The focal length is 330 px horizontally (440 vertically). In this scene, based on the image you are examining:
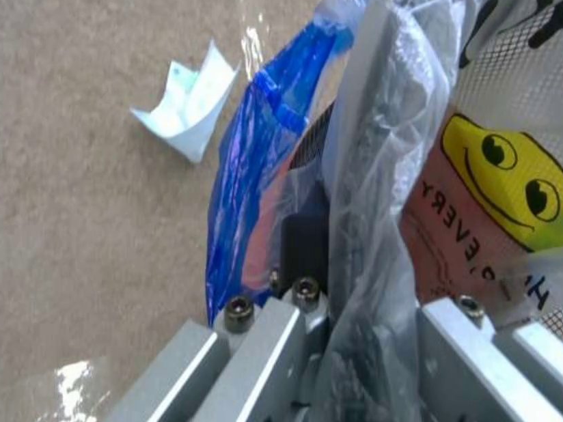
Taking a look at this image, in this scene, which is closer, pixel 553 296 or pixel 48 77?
pixel 553 296

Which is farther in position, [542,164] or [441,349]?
[542,164]

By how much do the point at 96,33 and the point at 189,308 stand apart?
0.259 m

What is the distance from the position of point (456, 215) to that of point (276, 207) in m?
0.140

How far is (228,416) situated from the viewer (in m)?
0.064

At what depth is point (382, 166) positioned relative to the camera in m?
0.092

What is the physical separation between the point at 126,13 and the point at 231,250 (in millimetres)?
364

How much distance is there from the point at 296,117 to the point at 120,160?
0.293m

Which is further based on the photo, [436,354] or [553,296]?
[553,296]

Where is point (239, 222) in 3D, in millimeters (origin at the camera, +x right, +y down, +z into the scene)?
(-18, 4, 143)

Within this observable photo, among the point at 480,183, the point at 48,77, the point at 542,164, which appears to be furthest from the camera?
the point at 48,77

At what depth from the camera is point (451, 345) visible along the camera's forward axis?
0.242 ft

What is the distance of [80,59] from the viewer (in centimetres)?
37.8

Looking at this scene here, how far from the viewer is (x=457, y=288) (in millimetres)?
221

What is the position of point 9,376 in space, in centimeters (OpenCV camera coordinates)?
(-23.2, 10.7, 29.7)

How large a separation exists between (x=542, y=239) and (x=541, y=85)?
6.9 cm

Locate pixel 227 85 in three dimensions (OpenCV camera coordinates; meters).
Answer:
(-0.057, -0.101, 0.357)

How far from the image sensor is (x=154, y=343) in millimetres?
335

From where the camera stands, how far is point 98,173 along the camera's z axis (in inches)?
14.02

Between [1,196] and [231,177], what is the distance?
0.303 m

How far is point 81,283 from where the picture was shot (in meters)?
0.328

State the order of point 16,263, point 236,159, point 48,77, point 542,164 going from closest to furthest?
1. point 236,159
2. point 542,164
3. point 16,263
4. point 48,77

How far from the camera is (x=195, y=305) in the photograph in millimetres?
354
